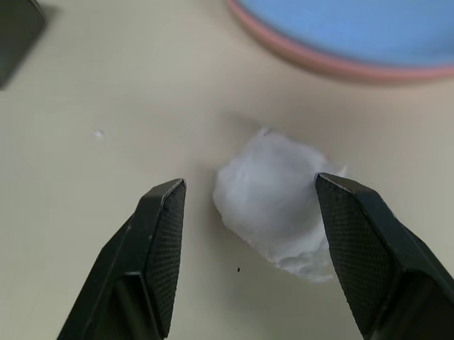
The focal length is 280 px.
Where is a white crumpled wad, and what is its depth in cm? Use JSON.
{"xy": [280, 205], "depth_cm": 9.9}
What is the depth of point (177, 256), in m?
0.080
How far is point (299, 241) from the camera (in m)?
0.097
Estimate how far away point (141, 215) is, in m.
0.069
